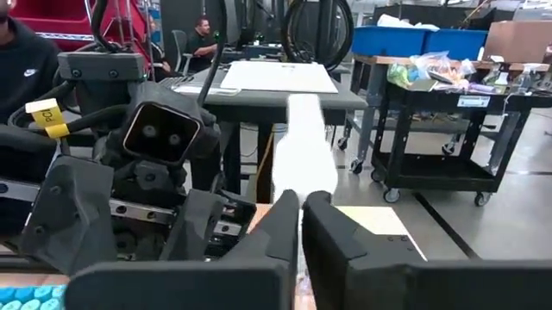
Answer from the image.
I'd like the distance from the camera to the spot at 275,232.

~2.7 in

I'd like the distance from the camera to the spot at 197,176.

~26.7 in

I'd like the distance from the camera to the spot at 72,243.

~6.1 in

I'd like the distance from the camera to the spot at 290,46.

~43.4 in

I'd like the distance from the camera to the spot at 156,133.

~7.7 in

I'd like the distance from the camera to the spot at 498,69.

~82.7 in

